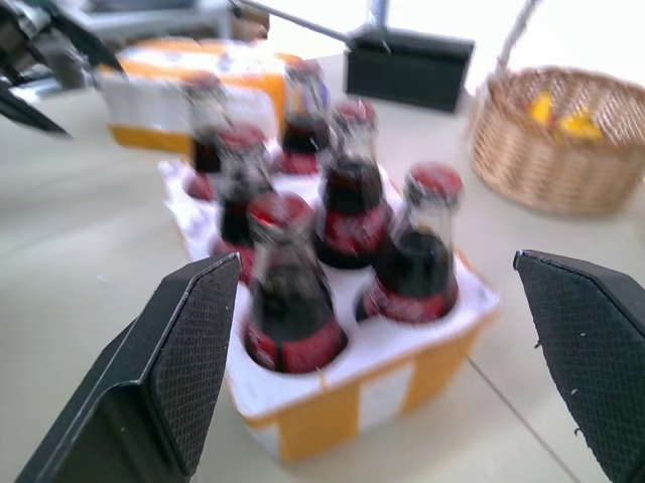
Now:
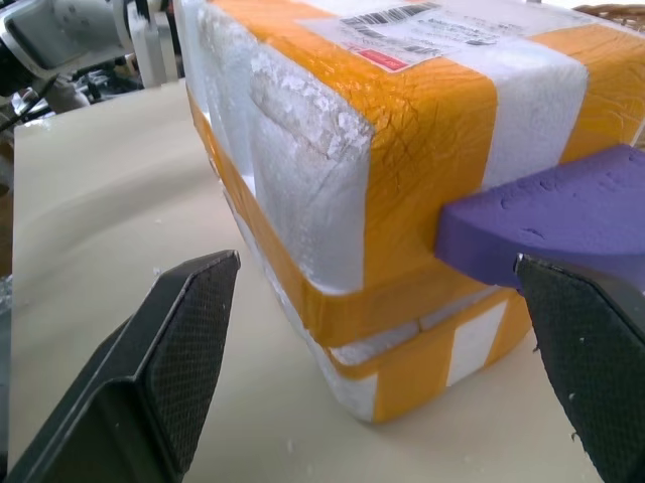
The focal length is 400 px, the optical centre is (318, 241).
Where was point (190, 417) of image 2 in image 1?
on the gripper
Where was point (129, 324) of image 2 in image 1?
on the gripper
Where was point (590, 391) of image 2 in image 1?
on the gripper
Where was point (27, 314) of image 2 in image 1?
out of view
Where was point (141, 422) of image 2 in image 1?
on the gripper
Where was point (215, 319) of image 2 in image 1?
on the gripper
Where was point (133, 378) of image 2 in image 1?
on the gripper
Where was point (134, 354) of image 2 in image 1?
on the gripper
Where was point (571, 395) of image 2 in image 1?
on the gripper
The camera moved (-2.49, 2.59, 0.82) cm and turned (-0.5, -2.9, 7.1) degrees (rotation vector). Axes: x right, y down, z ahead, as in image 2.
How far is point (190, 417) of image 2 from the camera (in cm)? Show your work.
Match in image 1: it moves with the camera, so can't triangulate
Depth by eye ≈ 7.1 cm
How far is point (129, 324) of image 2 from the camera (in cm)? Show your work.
Match in image 1: it moves with the camera, so can't triangulate
Depth by eye ≈ 6.7 cm
